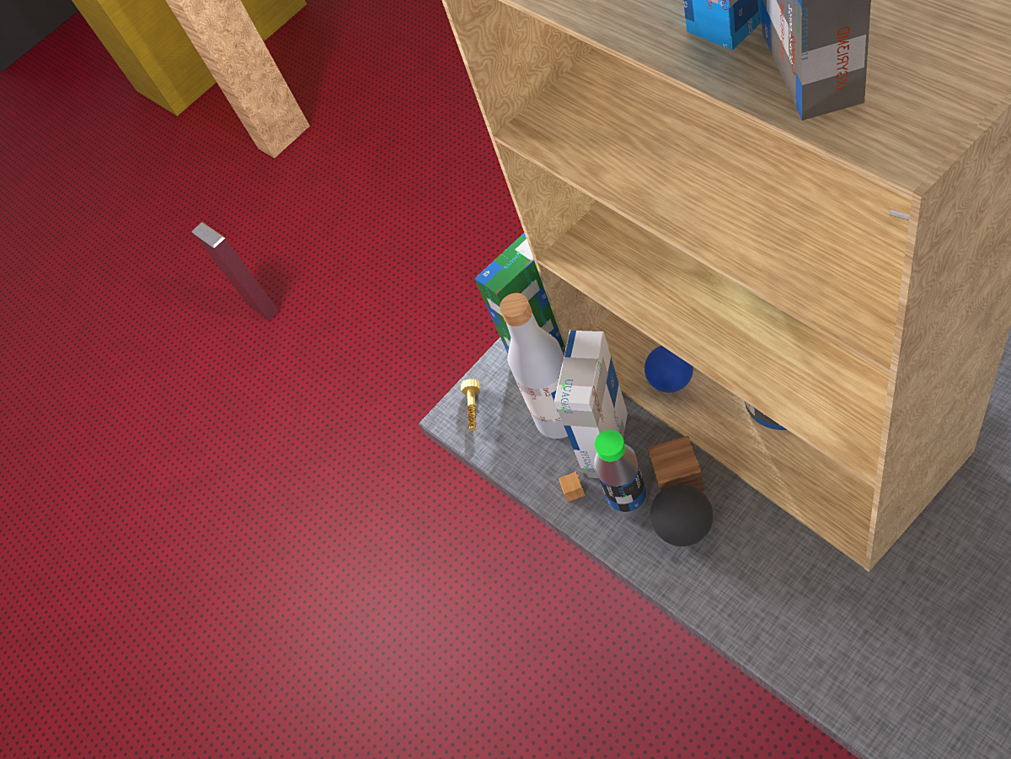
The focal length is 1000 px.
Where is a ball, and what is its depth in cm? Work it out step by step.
Location: (682, 514)
Opposite edges: (653, 500), (709, 529)
Size in the image = √((709 − 653)² + (529 − 500)²) = 63 px
Actual size ≈ 6.5 cm
Distance from the camera = focal length × actual size / size in the image = 1000 × 6.5 / 63 = 103.2 cm
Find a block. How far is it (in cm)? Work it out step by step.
Location: (676, 464)
Opposite edges: (655, 474), (696, 462)
Size in the image = √((696 − 655)² + (474 − 462)²) = 43 px
Actual size ≈ 4.6 cm
Distance from the camera = focal length × actual size / size in the image = 1000 × 4.6 / 43 = 107.0 cm
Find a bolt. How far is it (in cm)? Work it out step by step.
Location: (471, 391)
Opposite edges: (470, 379), (470, 430)
Size in the image = 430 − 379 = 51 px
Actual size ≈ 6.6 cm
Distance from the camera = focal length × actual size / size in the image = 1000 × 6.6 / 51 = 129.4 cm
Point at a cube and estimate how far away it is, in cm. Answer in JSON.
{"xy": [571, 487], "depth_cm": 113.1}
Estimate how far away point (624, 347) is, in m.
1.23
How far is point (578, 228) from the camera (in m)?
1.11
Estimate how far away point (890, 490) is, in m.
0.89
